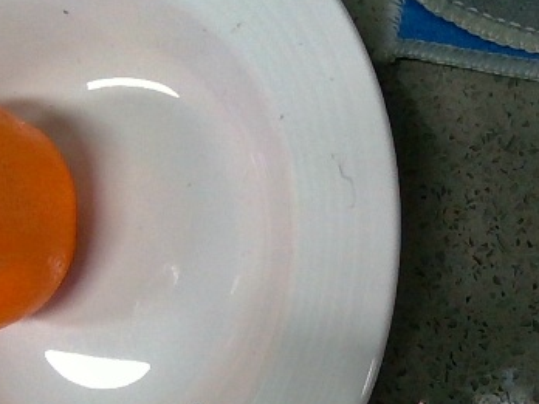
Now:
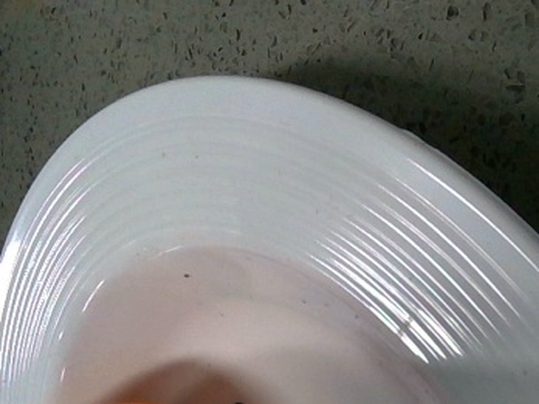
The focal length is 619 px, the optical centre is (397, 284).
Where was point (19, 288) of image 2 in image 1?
out of view
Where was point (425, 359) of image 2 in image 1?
[243, 49]
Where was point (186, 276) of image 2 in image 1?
[65, 12]
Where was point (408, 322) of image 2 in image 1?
[239, 25]
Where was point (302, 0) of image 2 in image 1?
out of view
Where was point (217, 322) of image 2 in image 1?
[74, 66]
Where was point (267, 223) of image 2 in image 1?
out of view
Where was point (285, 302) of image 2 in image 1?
[142, 48]
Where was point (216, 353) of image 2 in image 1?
[63, 95]
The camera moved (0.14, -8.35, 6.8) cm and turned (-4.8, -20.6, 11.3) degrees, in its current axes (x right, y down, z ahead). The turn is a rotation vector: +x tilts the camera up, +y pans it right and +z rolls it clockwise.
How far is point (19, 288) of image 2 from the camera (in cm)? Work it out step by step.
Match in image 1: out of view, so can't triangulate
Depth by eye ≈ 16.5 cm
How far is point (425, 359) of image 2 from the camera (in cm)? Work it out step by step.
Match in image 1: (243, 49)
Lens distortion: small
Corrected for the turn = (243, 49) rotated by (4.8, 20.6, -11.3) degrees = (418, 11)
Shift in y = 11 - 359 = -348 px
Pixels from centre = 11 - 284 = -273 px
Depth = (focal length × move down - pixels from centre × move ahead) / shift = (619 × (-8.35) - (-273) × 6.8) / (-348) = (-5168.65 - (-1856.4)) / (-348) = -3312.25 / (-348) = 9.5 cm
